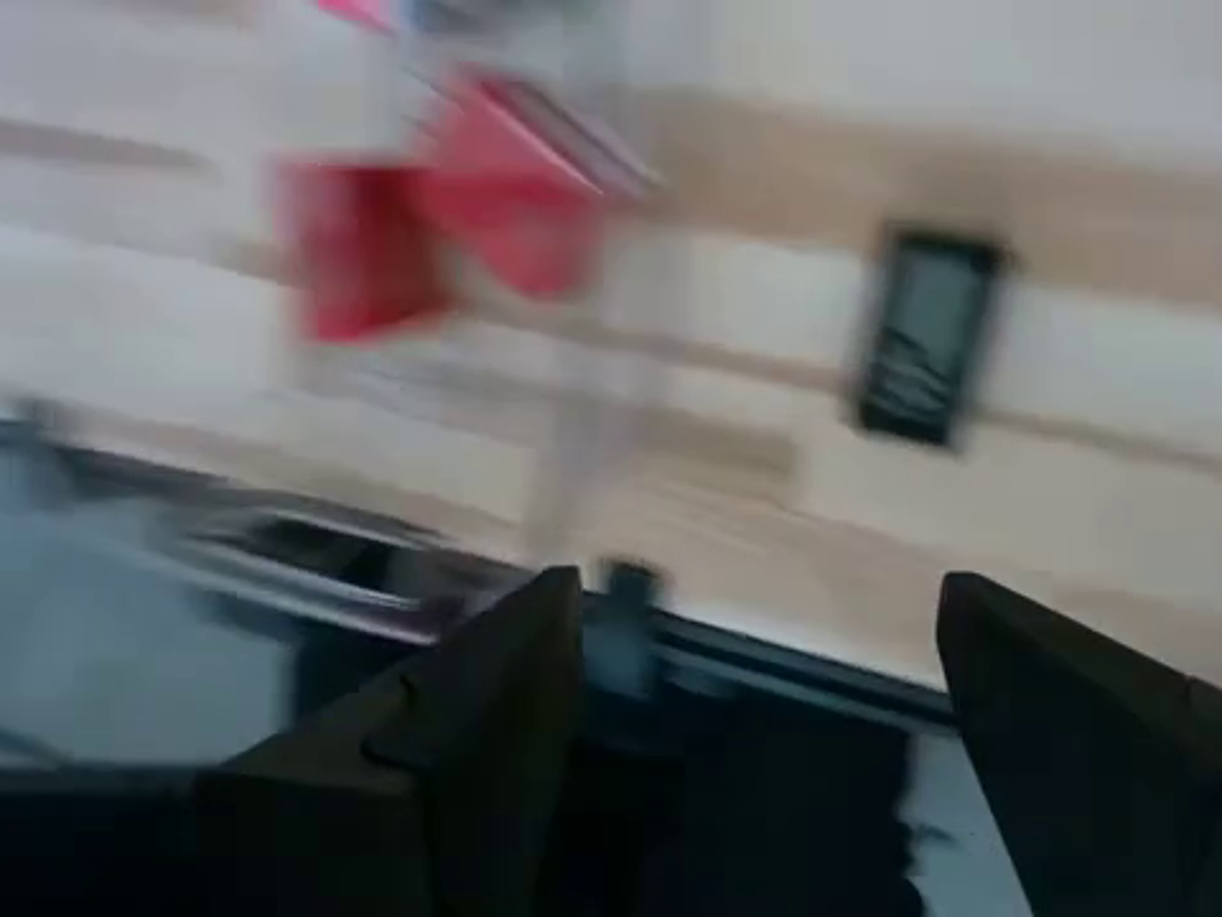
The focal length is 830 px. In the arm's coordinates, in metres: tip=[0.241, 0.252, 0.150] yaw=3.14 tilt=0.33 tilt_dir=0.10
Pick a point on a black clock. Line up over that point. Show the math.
Black clock: at (943, 268)
Going straight down, the gripper lands at: (888, 335)
Gap right in the picture ≈ 0.013 m
Gap up in the picture ≈ 0.021 m
Picture right, in the arm's axes = (cos(yaw), sin(yaw)) = (cos(3.14), sin(3.14)) = (-1.000, 0.002)
Picture up, in the arm's axes = (-sin(yaw), cos(yaw)) = (-0.002, -1.000)
Move = gap right * picture right + gap up * picture up = 0.013 * (-1.000, 0.002) + 0.021 * (-0.002, -1.000) = (-0.013, -0.021) m
New position = tip + move = (0.241, 0.252) + (-0.013, -0.021) = (0.228, 0.231) m
Distance to move = sqrt((-0.013)^2 + (-0.021)^2) = 0.025 m
Lined up before the move (within 0.02 m)? 0.025 >= 0.02, so no
